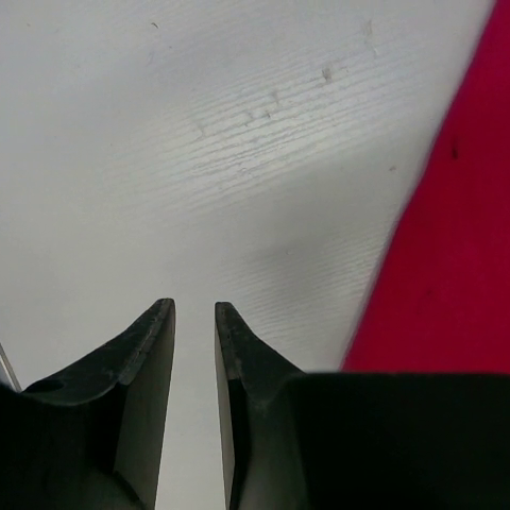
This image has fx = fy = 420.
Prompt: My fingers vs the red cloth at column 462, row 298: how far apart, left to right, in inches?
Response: Close to 5.8 in to the right.

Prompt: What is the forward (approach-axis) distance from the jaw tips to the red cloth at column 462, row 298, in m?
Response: 0.050 m or so.

